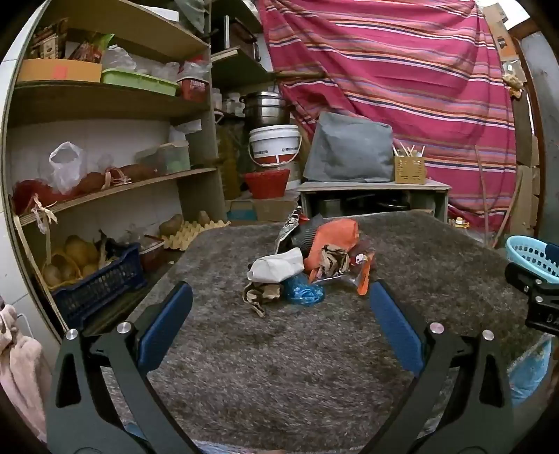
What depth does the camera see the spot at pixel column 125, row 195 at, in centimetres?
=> 70.6 centimetres
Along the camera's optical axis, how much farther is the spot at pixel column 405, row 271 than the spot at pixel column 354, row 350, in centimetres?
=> 12.8 centimetres
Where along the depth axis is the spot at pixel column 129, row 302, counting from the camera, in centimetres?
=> 45.4 centimetres
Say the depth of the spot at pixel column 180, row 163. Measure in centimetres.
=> 77.7 centimetres
